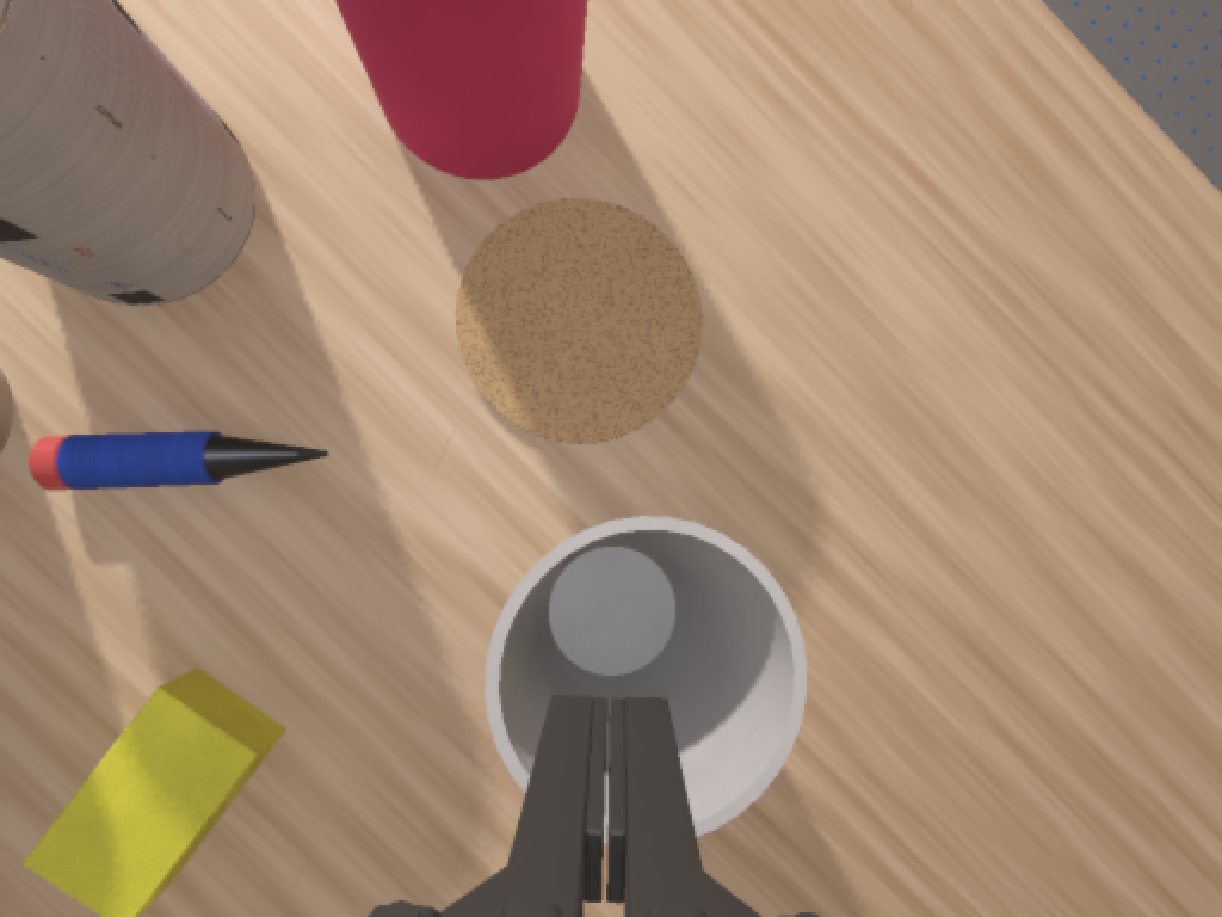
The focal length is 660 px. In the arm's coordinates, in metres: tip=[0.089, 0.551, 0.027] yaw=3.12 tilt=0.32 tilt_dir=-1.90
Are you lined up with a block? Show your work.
Block: at (153, 796)
Where the gripper would land: (579, 615)
Gap right in the picture ≈ -0.125 m
Gap up in the picture ≈ -0.051 m
Picture right, in the arm's axes = (cos(yaw), sin(yaw)) = (cos(3.12), sin(3.12)) = (-1.000, 0.022)
Picture up, in the arm's axes = (-sin(yaw), cos(yaw)) = (-0.022, -1.000)
Move = gap right × picture right + gap up × picture up = -0.125 × (-1.000, 0.022) + (-0.051) × (-0.022, -1.000) = (0.126, 0.048) m
Target = tip + move = (0.089, 0.551) + (0.126, 0.048) = (0.215, 0.599) m
Length of the move = √(0.126² + 0.048²) = 0.135 m
Lined up (within 0.02 m)? 0.135 ≥ 0.02, so no
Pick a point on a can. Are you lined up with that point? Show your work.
Can: at (113, 158)
Where the gripper would land: (579, 615)
Gap right in the picture ≈ -0.119 m
Gap up in the picture ≈ 0.118 m
Picture right, in the arm's axes = (cos(yaw), sin(yaw)) = (cos(3.12), sin(3.12)) = (-1.000, 0.022)
Picture up, in the arm's axes = (-sin(yaw), cos(yaw)) = (-0.022, -1.000)
Move = gap right × picture right + gap up × picture up = -0.119 × (-1.000, 0.022) + 0.118 × (-0.022, -1.000) = (0.116, -0.121) m
Target = tip + move = (0.089, 0.551) + (0.116, -0.121) = (0.205, 0.430) m
Length of the move = √(0.116² + (-0.121)²) = 0.168 m
Lined up (within 0.02 m)? 0.168 ≥ 0.02, so no
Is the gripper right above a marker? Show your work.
Marker: at (153, 459)
Where the gripper would land: (579, 615)
Gap right in the picture ≈ -0.134 m
Gap up in the picture ≈ 0.048 m
Picture right, in the arm's axes = (cos(yaw), sin(yaw)) = (cos(3.12), sin(3.12)) = (-1.000, 0.022)
Picture up, in the arm's axes = (-sin(yaw), cos(yaw)) = (-0.022, -1.000)
Move = gap right × picture right + gap up × picture up = -0.134 × (-1.000, 0.022) + 0.048 × (-0.022, -1.000) = (0.133, -0.051) m
Target = tip + move = (0.089, 0.551) + (0.133, -0.051) = (0.222, 0.500) m
Length of the move = √(0.133² + (-0.051)²) = 0.142 m
Lined up (within 0.02 m)? 0.142 ≥ 0.02, so no
